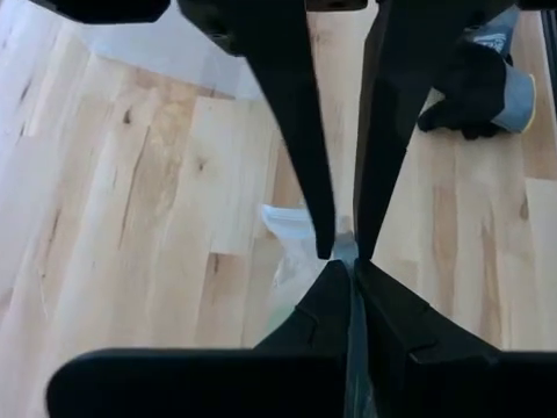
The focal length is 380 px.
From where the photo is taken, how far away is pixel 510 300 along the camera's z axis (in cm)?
38.0

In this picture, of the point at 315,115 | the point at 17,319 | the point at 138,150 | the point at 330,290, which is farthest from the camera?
the point at 138,150

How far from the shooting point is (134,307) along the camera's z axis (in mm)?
378

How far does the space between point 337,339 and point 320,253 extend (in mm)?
59

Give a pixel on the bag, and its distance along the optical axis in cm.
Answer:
[344, 249], 12.2 cm

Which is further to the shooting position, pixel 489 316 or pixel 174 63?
pixel 174 63

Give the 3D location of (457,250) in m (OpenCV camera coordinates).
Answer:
(0.199, 0.046, 0.398)

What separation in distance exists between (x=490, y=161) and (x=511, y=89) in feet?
0.28

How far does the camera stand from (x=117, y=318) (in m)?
0.38

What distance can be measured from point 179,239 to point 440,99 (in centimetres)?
35.4

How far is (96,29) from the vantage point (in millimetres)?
446

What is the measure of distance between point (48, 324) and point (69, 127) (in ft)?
0.69

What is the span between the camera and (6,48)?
0.47m

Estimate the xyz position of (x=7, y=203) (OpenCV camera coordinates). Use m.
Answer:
(-0.274, -0.005, 0.410)

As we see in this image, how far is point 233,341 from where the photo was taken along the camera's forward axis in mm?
368

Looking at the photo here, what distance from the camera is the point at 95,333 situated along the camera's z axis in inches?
14.58

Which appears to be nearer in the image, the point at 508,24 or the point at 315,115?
the point at 315,115

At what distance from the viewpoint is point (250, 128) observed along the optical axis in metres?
0.44
